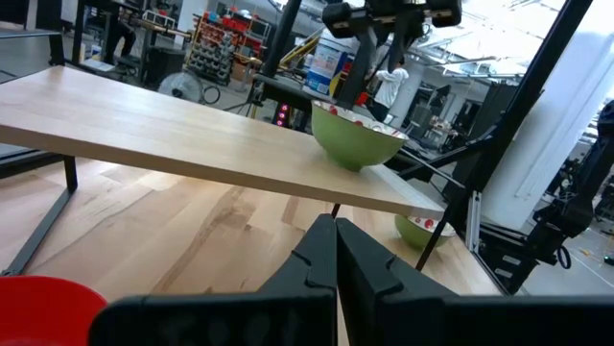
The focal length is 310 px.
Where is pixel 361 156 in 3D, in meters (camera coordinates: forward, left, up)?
(0.353, -0.059, 0.023)

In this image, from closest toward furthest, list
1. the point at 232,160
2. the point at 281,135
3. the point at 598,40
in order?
the point at 232,160 → the point at 281,135 → the point at 598,40

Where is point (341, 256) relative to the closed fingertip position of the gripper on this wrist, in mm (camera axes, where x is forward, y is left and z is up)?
(-25, 2, -3)

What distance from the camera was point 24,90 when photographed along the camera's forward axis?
239 millimetres

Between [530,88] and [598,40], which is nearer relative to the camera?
[530,88]

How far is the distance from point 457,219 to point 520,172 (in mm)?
3279

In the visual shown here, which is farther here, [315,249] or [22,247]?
[22,247]

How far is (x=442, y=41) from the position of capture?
364.7cm

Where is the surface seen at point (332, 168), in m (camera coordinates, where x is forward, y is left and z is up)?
(0.355, -0.026, 0.009)

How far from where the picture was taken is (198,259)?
0.365m

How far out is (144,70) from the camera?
312.5 cm

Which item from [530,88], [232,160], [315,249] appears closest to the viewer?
[315,249]

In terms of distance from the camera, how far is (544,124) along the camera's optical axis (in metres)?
3.201

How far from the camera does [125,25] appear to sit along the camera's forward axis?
3.133 metres

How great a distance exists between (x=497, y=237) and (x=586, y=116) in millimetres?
2998

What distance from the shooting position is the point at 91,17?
9.791ft

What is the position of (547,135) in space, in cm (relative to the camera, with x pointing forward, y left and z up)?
(318.9, -246.7, 42.1)

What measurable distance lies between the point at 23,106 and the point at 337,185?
24.9cm

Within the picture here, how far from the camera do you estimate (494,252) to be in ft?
2.865

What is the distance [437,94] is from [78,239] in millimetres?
3922

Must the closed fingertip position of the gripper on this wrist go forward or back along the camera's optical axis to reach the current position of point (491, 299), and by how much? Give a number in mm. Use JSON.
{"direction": "back", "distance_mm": 73}

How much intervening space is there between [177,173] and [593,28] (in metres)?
3.916

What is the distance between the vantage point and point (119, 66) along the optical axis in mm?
3177

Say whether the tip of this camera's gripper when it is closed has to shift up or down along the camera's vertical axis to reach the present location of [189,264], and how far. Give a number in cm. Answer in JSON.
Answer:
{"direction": "down", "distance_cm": 8.1}

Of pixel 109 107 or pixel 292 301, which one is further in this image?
pixel 109 107

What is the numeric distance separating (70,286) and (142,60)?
3.446m

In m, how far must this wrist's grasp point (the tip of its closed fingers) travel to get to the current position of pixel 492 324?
0.074
